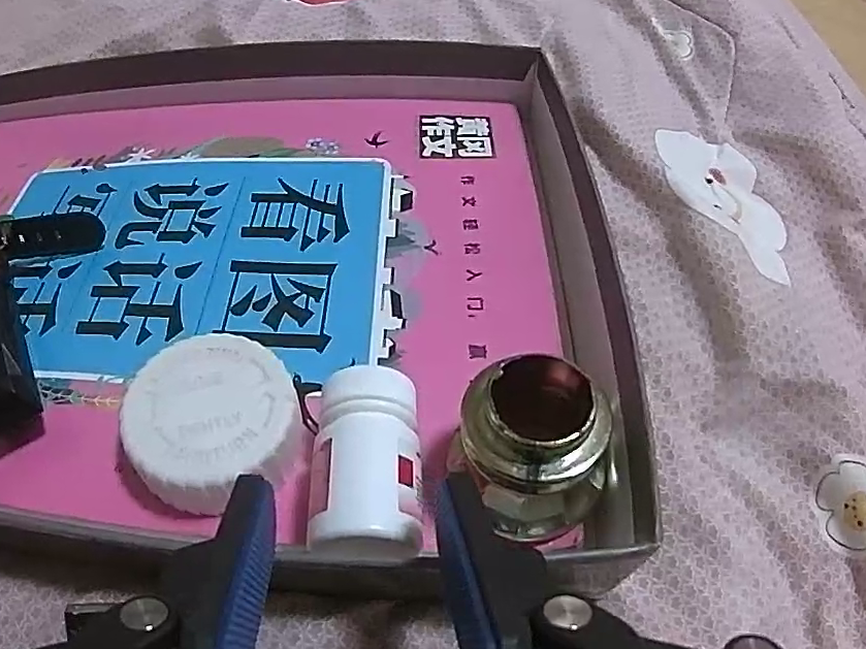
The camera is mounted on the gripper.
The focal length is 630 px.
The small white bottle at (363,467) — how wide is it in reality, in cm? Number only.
2.5
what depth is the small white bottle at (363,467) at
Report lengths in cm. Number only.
14.1
